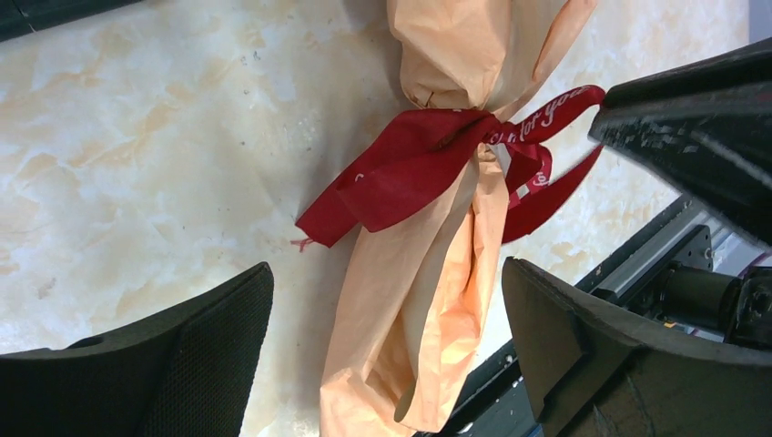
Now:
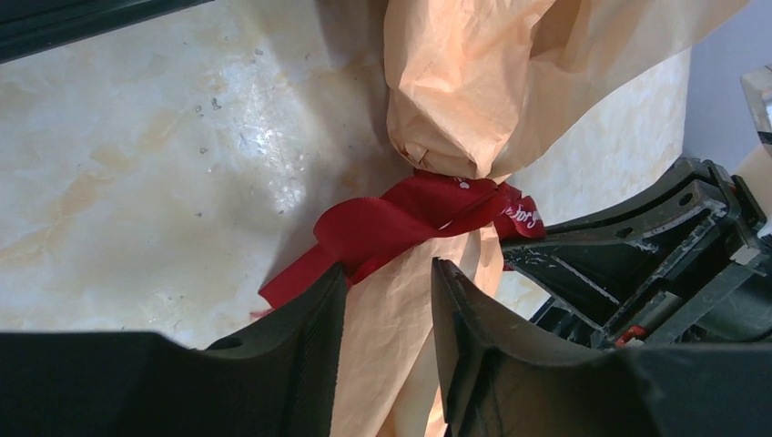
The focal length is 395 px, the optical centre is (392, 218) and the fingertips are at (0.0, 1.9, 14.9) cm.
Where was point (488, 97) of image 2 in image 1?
[475, 35]
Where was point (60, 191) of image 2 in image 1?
[144, 114]
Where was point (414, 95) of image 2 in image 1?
[409, 33]
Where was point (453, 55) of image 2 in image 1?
out of view
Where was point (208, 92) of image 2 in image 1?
[250, 46]
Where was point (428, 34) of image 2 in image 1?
out of view
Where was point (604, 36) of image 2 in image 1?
out of view
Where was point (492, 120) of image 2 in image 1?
[481, 54]
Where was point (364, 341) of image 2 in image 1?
[375, 254]
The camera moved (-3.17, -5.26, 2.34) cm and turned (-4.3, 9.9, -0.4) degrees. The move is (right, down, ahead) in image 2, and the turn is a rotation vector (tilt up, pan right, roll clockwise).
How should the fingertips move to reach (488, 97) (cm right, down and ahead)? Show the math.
In image 1: (475, 35)
Lens distortion: small
With the camera's turn undone = (475, 35) rotated by (4.3, -9.9, 0.4) degrees = (409, 2)
Disparity in y = 2 - 97 = -95 px
Pixels from centre = 2 - 218 = -216 px
Depth = (focal length × move down - pixels from centre × move ahead) / disparity = (395 × (-5.26) - (-216) × 2.34) / (-95) = (-2077.7 - (-505.44)) / (-95) = -1572.26 / (-95) = 16.6 cm
Right of the camera = (x - centre x) × depth / focal length = (488 - 392) × 16.6 / 395 = 4.0 cm
Down from the camera = (y - centre y) × depth / focal length = (97 - 218) × 16.6 / 395 = -5.1 cm
Offset = (right, down, depth) - fingertips = (4.0, -5.1, 16.6) - (0.0, 1.9, 14.9) = (4.0, -7.0, 1.7) cm
If I closed now, would that point be between the fingertips? no
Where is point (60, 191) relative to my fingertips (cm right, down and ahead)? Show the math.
In image 1: (144, 114)
Lens distortion: small
With the camera's turn undone = (144, 114) rotated by (4.3, -9.9, 0.4) degrees = (29, 62)
Disparity in y = 62 - 191 = -129 px
Pixels from centre = 62 - 218 = -156 px
Depth = (focal length × move down - pixels from centre × move ahead) / disparity = (395 × (-5.26) - (-156) × 2.34) / (-129) = (-2077.7 - (-365.04)) / (-129) = -1712.66 / (-129) = 13.3 cm
Right of the camera ≈ -11.4 cm
Down from the camera ≈ -0.9 cm
Offset = (right, down, depth) - fingertips = (-11.4, -0.9, 13.3) - (0.0, 1.9, 14.9) = (-11.4, -2.8, -1.6) cm
If I closed now, would that point be between the fingertips? no
